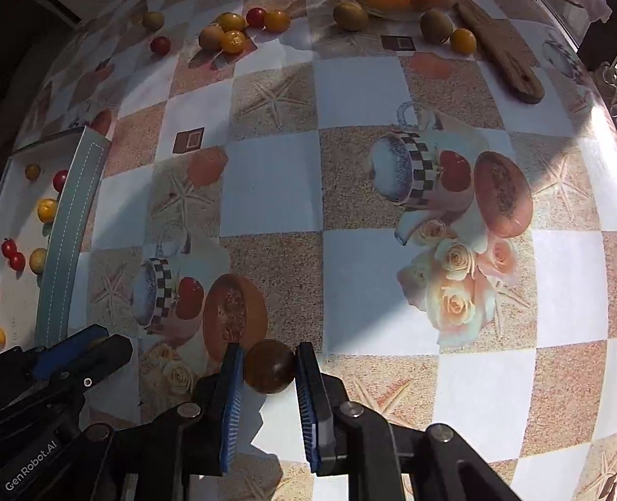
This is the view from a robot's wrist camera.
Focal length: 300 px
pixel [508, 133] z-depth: 0.156 metres
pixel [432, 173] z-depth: 0.161 metres
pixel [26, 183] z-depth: 0.257 metres
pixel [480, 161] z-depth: 0.156 metres
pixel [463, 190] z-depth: 0.155 metres
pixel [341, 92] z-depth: 0.183 metres
